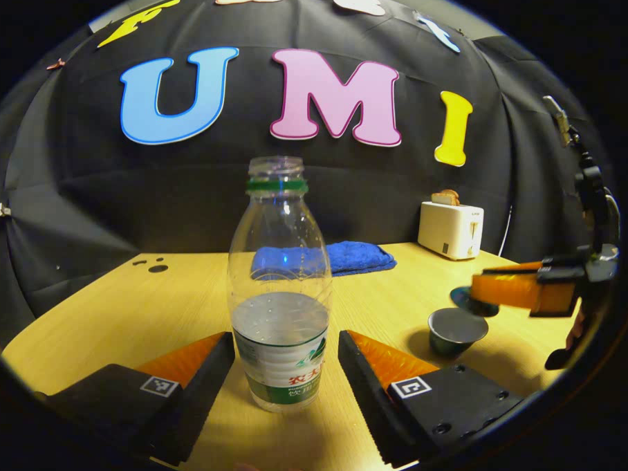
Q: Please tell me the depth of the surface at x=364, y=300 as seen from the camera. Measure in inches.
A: It's 14.4 in away.
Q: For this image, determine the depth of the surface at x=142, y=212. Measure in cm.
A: Maybe 45.6 cm.
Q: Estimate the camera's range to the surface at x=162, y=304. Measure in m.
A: Depth: 0.303 m.
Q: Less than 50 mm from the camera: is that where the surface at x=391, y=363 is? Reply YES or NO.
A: NO.
